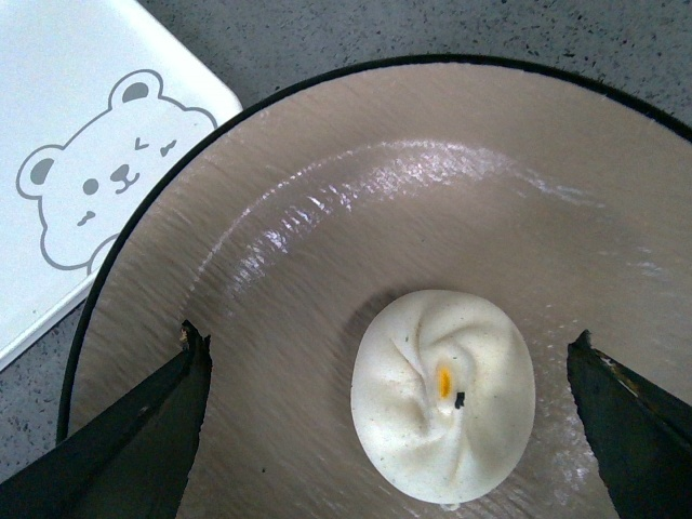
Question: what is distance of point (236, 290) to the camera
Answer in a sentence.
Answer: In camera coordinates, point (236, 290) has a depth of 15.8 cm.

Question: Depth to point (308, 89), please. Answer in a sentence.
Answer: From the viewpoint of this photo, point (308, 89) is 15.3 cm away.

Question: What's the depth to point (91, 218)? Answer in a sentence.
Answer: The depth at point (91, 218) is 21.7 cm.

